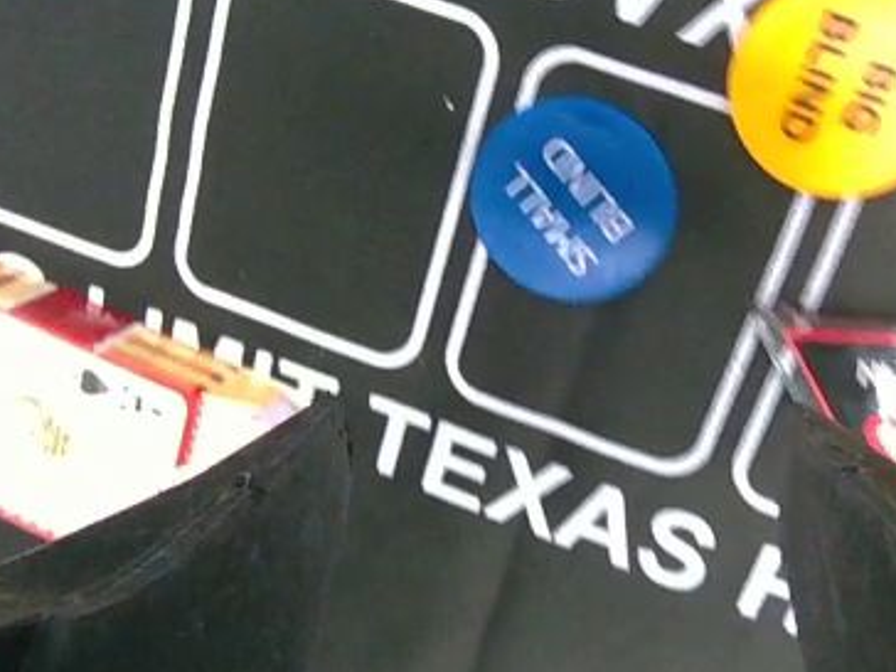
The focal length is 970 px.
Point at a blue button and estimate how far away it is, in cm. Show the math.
Position in the image: (574, 183)
Edge pixels: (471, 199), (675, 199)
Apparent span = 675 - 471 = 204 px
Real span ~ 4.9 cm
Depth = focal length * real span / apparent span = 970 * 4.9 / 204 = 23.3 cm
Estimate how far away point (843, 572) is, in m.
0.110
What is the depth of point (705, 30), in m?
0.214
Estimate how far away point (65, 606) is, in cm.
7.2
